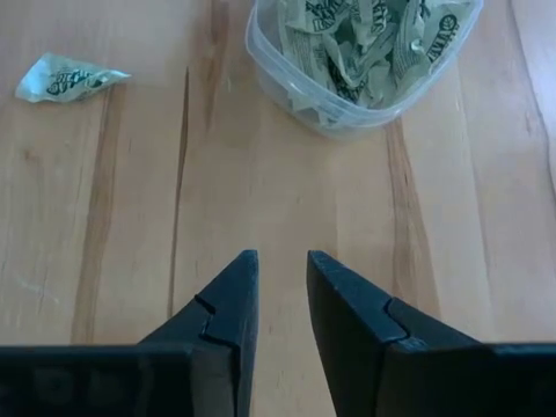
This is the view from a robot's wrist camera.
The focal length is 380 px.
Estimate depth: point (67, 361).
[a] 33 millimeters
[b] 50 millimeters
a

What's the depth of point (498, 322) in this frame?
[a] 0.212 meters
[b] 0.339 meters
a

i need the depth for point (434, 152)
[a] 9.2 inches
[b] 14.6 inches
a

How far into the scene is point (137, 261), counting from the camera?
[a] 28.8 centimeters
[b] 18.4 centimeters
b

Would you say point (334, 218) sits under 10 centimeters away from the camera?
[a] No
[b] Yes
a

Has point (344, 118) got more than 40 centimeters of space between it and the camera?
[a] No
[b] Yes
a

